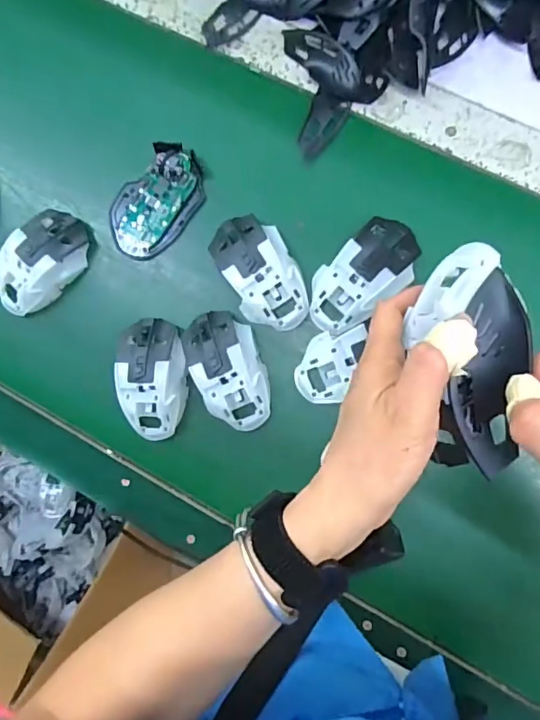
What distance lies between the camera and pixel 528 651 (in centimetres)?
49.3

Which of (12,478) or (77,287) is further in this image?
(12,478)

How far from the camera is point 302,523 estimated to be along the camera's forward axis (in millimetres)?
255

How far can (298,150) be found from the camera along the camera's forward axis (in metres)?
0.491

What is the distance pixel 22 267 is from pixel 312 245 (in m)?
0.284

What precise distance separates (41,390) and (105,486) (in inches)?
4.91

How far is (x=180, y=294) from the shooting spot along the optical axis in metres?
0.524

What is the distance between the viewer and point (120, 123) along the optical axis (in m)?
0.518

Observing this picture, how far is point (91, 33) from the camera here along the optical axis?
1.730 feet

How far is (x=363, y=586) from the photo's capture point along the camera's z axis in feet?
1.812

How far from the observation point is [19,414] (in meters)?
0.544

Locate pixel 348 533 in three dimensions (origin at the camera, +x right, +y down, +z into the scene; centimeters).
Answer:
(3.7, 8.1, 24.3)

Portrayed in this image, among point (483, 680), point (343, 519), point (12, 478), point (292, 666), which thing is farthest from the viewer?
point (12, 478)

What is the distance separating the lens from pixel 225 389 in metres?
0.478

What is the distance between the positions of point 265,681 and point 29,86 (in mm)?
592

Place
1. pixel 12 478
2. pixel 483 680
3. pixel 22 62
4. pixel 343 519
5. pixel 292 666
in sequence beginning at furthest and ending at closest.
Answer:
pixel 12 478 → pixel 22 62 → pixel 483 680 → pixel 292 666 → pixel 343 519

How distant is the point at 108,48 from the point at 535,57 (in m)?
0.408

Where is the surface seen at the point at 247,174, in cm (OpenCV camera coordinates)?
(-2.2, -18.0, 50.4)

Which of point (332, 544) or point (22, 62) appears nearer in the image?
point (332, 544)

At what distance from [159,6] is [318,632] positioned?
1.959 ft

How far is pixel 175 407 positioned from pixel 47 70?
1.222 feet

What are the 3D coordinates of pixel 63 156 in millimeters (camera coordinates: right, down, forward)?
(-213, -211, 537)
